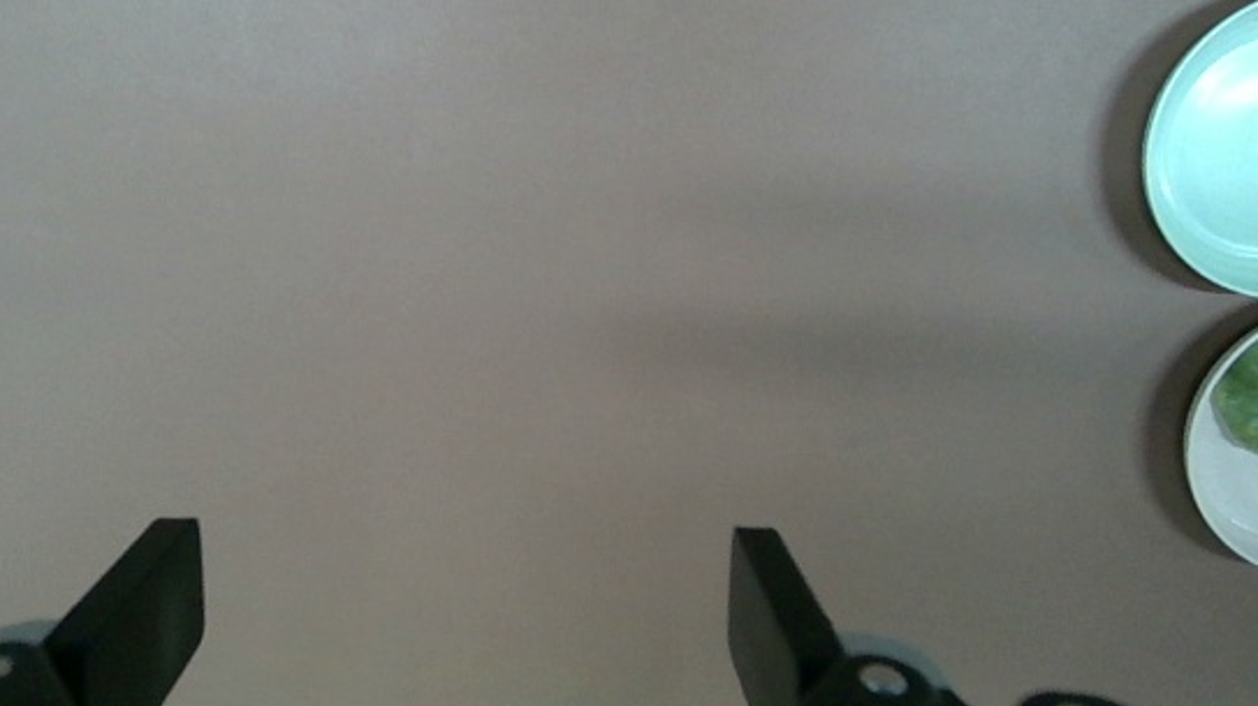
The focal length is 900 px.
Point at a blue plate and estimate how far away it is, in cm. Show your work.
Location: (1203, 119)
Opposite edges: (1201, 40), (1201, 274)
Apparent span = 274 - 40 = 234 px
Physical span: about 14.9 cm
Distance = focal length * physical span / apparent span = 900 * 14.9 / 234 = 57.3 cm
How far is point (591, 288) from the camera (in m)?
0.62
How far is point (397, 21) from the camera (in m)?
0.59
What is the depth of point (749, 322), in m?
0.62
